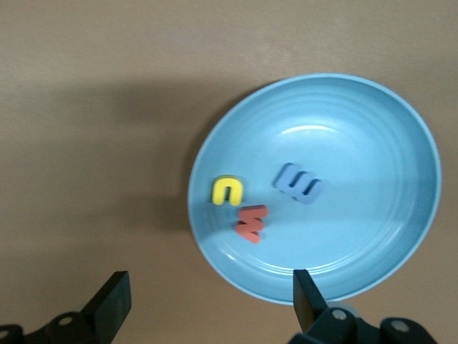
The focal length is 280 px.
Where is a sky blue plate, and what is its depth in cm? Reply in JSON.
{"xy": [371, 236], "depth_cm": 24.5}
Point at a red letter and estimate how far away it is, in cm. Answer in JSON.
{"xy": [252, 223], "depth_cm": 24.0}
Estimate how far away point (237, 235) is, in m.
0.246
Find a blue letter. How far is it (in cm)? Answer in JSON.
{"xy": [299, 183], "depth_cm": 22.7}
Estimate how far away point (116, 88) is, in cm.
21.3
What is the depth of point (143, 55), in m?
0.207
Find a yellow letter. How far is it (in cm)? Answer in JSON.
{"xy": [227, 180], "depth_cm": 22.6}
